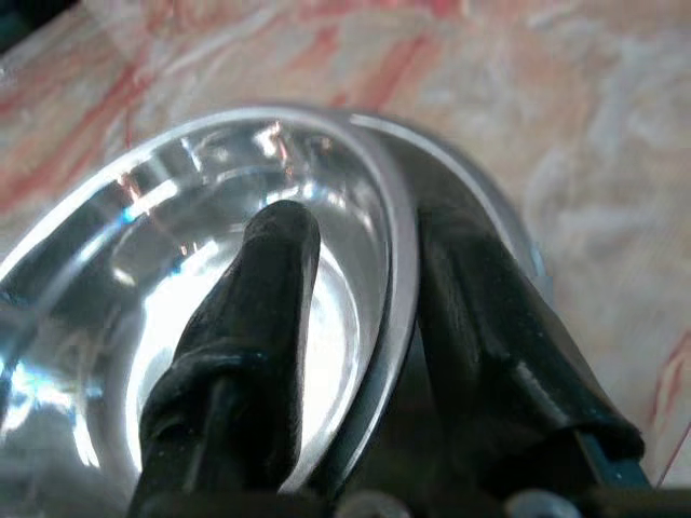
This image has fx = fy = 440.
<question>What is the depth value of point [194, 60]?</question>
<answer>35.0 centimetres.</answer>
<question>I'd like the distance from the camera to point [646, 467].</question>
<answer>10.3 centimetres.</answer>
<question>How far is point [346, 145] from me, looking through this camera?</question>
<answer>12.2 centimetres.</answer>
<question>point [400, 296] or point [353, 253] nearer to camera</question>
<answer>Point [400, 296].</answer>
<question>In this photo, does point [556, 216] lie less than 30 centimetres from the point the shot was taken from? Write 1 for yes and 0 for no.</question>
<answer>1</answer>
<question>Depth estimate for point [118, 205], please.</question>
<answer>16.5 centimetres.</answer>
